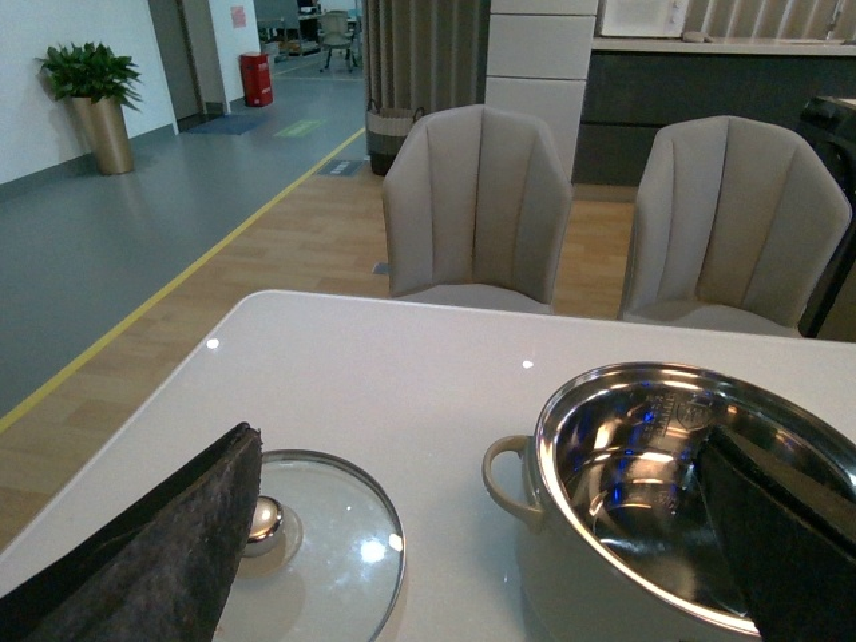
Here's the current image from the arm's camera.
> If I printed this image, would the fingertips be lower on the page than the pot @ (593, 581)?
no
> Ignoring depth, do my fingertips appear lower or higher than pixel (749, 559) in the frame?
higher
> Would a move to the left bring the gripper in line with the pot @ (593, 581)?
no
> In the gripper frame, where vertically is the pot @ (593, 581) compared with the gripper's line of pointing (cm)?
22.5 down
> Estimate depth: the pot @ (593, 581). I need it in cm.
32.3
